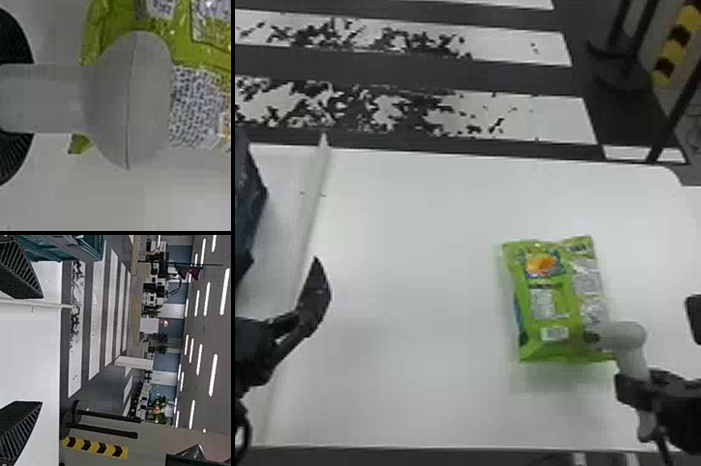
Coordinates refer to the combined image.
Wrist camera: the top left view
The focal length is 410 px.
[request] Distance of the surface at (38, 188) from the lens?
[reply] 29.1 centimeters
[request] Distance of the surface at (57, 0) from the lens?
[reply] 28.5 centimeters
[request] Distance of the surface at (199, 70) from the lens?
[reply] 25.8 centimeters
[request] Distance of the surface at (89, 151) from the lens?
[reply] 30.1 centimeters
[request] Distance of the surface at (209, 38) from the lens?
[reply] 26.5 centimeters
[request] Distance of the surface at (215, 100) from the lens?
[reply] 26.3 centimeters
